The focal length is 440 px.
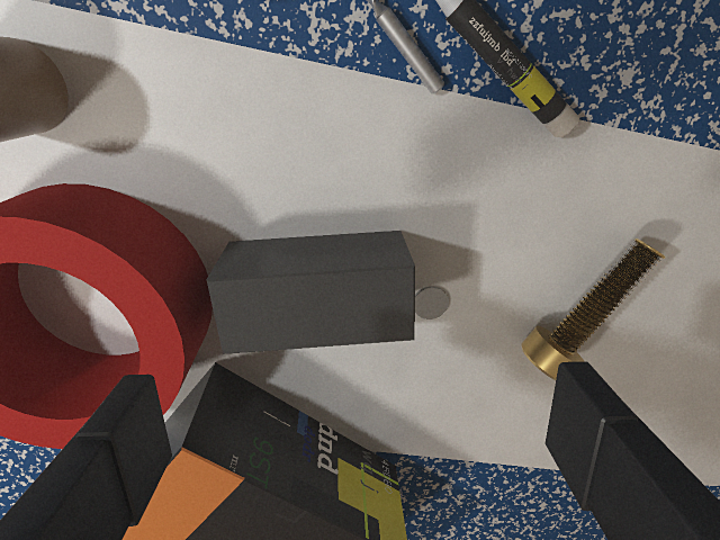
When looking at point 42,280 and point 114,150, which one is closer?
point 114,150

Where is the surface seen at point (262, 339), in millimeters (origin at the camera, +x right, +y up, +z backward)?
(-42, -30, -187)

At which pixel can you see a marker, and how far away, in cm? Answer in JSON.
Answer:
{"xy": [510, 64], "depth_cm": 17.6}

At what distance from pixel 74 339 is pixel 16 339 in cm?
2.6

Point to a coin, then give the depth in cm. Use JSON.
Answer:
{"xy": [431, 303], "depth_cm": 23.2}

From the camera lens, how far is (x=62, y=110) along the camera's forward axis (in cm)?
18.1

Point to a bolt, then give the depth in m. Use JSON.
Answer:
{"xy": [588, 313], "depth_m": 0.219}

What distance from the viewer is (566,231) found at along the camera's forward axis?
0.727ft

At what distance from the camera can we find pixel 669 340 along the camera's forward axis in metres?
0.254

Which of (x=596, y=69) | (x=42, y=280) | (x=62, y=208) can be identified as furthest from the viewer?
(x=42, y=280)

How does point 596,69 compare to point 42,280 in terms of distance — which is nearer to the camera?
point 596,69

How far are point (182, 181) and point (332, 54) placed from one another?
8.7 centimetres

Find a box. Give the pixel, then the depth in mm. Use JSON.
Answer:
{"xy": [314, 291], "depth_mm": 179}

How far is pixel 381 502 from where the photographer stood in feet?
0.814

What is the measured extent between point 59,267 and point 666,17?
26.3 cm

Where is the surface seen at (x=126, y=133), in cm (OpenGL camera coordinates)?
(-10.1, 5.9, -19.1)

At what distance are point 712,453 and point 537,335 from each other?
184 mm

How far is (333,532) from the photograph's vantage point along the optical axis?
8.50 inches

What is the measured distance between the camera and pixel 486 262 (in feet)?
0.743

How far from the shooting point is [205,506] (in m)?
0.203

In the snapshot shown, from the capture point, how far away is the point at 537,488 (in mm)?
302
